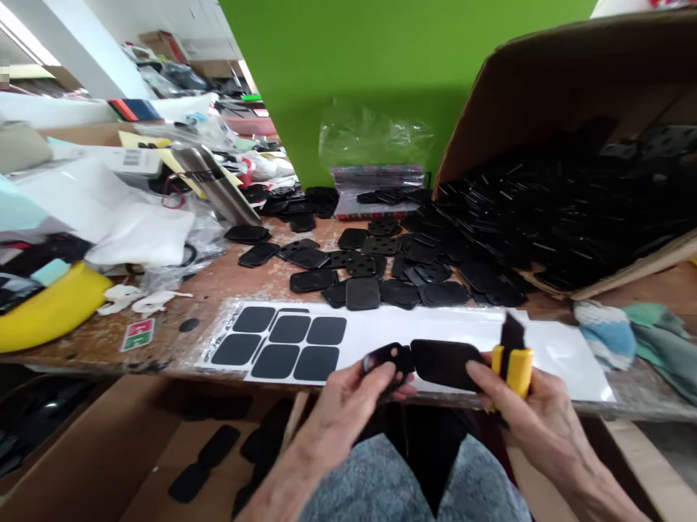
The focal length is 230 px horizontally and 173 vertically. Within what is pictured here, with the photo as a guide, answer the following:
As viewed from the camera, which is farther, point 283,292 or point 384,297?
point 283,292

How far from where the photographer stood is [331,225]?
0.60 metres

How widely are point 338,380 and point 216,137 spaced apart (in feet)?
4.20

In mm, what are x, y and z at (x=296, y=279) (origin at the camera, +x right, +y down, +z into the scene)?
(-94, 46, 453)

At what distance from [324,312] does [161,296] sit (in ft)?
1.00

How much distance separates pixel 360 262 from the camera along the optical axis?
45.4 cm

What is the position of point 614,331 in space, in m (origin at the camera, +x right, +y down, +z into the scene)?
(0.367, 0.130, 0.258)

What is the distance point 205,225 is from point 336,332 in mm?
473

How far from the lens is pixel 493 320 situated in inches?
12.64

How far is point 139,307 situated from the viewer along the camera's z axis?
1.511ft

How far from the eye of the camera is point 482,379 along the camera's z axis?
0.589 ft

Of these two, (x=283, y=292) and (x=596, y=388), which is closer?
(x=596, y=388)

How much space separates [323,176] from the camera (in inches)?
24.74

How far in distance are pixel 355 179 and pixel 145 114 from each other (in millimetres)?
882

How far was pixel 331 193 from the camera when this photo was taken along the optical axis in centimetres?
65.7

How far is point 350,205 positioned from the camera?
0.60 meters

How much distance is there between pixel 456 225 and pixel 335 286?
0.963ft

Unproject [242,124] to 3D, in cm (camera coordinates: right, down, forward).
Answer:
(-47.2, -82.9, 113.5)

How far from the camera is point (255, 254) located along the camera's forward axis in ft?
1.77

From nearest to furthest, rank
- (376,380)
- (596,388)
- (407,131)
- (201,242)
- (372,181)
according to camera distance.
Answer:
1. (376,380)
2. (596,388)
3. (407,131)
4. (201,242)
5. (372,181)

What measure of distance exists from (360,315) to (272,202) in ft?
1.68

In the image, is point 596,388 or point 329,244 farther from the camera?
point 329,244

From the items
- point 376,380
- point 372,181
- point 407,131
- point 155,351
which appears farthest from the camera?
point 372,181
